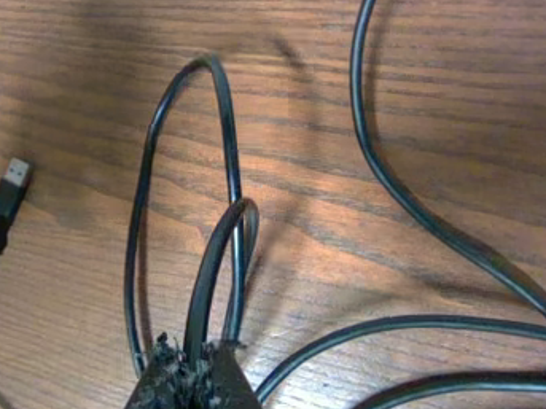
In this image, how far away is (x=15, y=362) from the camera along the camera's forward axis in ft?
0.78

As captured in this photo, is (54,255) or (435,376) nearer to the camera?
(435,376)

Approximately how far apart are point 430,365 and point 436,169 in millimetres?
73

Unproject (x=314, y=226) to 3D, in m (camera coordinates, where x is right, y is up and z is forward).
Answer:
(0.016, -0.009, 0.218)

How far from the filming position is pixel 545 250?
0.20 m

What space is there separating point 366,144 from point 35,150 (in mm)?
165

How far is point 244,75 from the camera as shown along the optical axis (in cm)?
23.6

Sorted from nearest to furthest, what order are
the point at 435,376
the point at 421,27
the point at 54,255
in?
the point at 435,376 < the point at 421,27 < the point at 54,255

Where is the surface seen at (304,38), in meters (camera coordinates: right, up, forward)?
(0.013, 0.073, 0.232)

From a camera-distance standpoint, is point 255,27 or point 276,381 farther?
point 255,27

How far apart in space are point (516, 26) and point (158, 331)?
0.620ft

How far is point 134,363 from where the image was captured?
0.731ft

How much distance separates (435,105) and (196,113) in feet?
0.33

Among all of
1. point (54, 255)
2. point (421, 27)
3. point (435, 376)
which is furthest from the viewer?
point (54, 255)

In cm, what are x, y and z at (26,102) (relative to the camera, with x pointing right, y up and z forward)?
(-13.3, 5.6, 26.2)

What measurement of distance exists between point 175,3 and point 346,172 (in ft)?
0.39

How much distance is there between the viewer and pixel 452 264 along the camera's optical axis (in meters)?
0.20

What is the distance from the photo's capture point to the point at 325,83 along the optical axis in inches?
8.92

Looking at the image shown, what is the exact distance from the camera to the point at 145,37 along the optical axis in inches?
9.88

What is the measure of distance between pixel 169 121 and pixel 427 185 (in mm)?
115

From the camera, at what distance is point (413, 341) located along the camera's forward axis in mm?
203

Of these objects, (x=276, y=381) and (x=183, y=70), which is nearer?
(x=276, y=381)

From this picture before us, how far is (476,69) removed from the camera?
214mm
